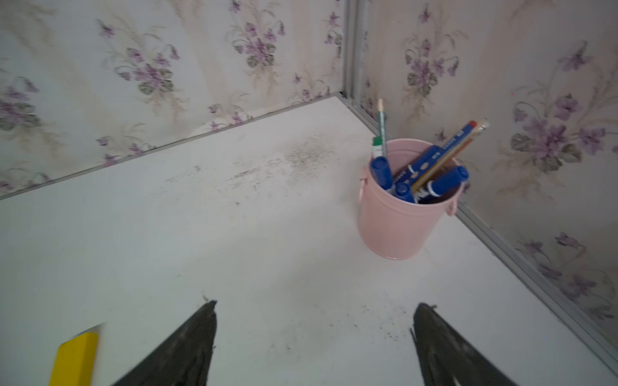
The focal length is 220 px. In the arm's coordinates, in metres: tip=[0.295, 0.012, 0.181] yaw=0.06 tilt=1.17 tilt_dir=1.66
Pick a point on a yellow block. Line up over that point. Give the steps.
Yellow block: pixel (71, 372)
Where the gripper would land: (326, 360)
Gap right in the image ≈ -0.266 m
Gap up in the image ≈ -0.012 m
Image right, in the arm's axes = (cos(yaw), sin(yaw)) = (cos(0.06), sin(0.06)) = (0.998, 0.060)
Image up, in the arm's axes = (-sin(yaw), cos(yaw)) = (-0.060, 0.998)
Move = gap right × image right + gap up × image up = -0.266 × (0.998, 0.060) + (-0.012) × (-0.060, 0.998) = (-0.265, -0.028) m
Target = tip + move = (0.295, 0.012) + (-0.265, -0.028) = (0.030, -0.016) m
Distance to move = √((-0.265)² + (-0.028)²) = 0.266 m
Lined up to begin with (within 0.02 m)? 0.266 ≥ 0.02, so no
